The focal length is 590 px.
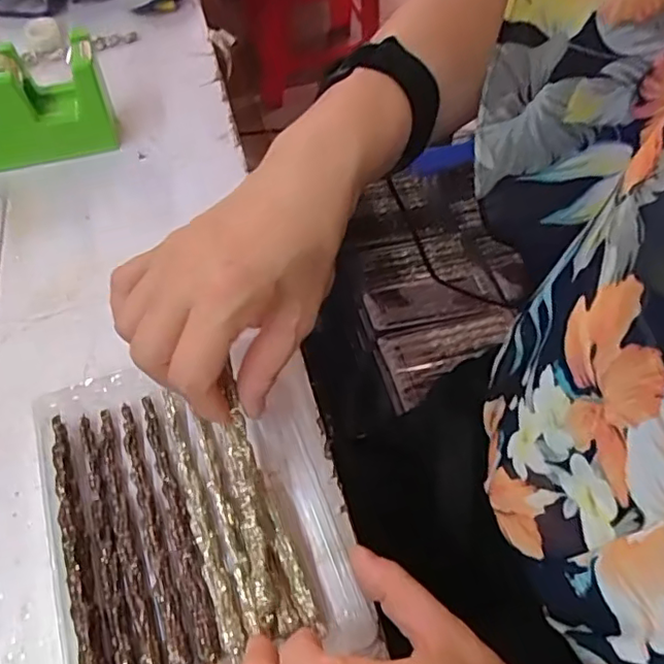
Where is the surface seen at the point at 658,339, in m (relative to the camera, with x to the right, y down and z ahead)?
(0.108, 0.004, 0.223)

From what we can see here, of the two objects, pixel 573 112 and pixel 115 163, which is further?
pixel 115 163

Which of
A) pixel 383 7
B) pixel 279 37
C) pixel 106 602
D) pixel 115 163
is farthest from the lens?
pixel 279 37

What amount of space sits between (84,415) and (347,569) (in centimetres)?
17.3

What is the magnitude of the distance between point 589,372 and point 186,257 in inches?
6.86

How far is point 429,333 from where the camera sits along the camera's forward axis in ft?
2.619

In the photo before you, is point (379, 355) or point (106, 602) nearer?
point (106, 602)

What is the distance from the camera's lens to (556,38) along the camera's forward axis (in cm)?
34.1

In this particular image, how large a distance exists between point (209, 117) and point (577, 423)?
392 millimetres

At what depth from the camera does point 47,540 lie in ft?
0.950

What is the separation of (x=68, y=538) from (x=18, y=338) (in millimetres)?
158

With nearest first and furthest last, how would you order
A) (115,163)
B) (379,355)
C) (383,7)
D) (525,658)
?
(525,658), (115,163), (379,355), (383,7)

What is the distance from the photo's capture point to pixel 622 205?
249 millimetres

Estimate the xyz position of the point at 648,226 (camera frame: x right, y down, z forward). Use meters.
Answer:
(0.108, -0.035, 0.233)

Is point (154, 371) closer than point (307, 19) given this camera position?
Yes

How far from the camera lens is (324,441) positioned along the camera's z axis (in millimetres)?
336

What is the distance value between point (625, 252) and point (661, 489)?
3.34 inches

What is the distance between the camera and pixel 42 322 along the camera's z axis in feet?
1.237

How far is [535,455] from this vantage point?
0.285 meters

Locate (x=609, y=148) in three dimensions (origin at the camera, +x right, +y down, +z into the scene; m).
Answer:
(0.133, -0.088, 0.328)

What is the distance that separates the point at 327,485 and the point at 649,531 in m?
0.149

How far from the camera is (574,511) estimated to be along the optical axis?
0.278 metres

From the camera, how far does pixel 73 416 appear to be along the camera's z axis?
32.5 cm
